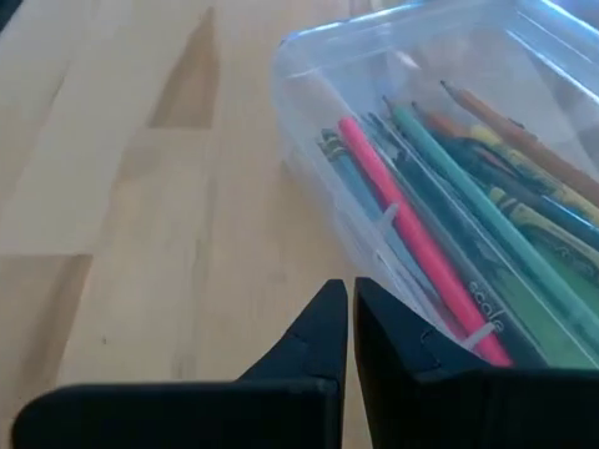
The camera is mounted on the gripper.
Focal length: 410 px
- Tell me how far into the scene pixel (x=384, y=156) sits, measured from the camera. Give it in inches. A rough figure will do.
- Approx. 7 in.
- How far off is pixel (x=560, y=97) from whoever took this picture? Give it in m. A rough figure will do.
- Approx. 0.22 m.
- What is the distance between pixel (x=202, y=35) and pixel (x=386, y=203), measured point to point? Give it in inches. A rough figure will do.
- Approx. 6 in.
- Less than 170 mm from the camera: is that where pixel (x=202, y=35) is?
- No.
